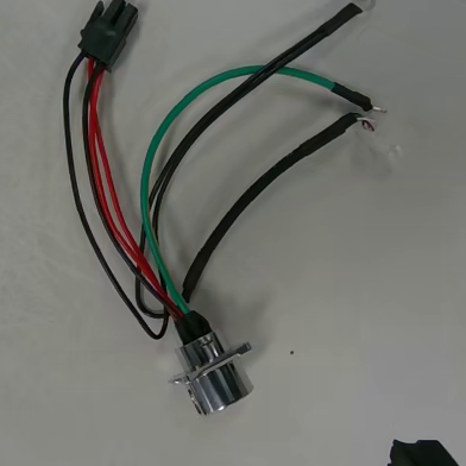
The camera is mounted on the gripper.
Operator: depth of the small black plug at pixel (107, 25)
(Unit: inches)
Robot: 6.7 in
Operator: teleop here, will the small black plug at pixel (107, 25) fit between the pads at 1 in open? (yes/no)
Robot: yes
